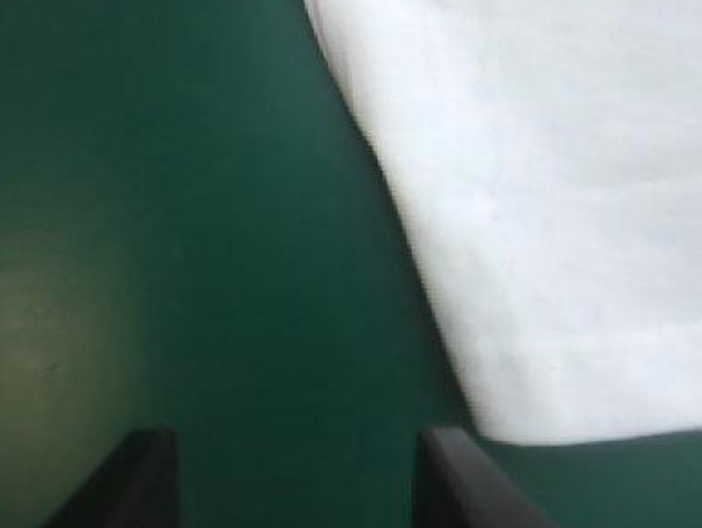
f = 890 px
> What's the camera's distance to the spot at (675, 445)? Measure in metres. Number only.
0.19
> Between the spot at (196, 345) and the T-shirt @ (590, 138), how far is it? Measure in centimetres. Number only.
9
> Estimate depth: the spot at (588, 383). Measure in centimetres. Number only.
19
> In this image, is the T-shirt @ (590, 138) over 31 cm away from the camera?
No
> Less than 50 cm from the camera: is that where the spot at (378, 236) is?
Yes
